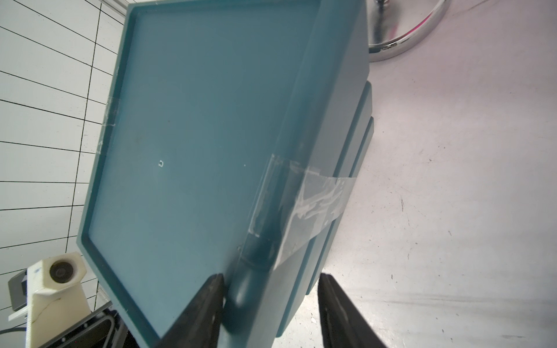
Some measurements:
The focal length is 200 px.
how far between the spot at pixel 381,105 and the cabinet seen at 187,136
About 25.9 cm.

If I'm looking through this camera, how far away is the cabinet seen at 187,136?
About 11.5 cm.

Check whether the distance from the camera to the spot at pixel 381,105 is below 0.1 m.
Nope.

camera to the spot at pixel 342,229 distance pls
About 27.8 cm.

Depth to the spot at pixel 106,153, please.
About 16.4 cm.

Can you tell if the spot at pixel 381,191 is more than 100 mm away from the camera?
Yep.

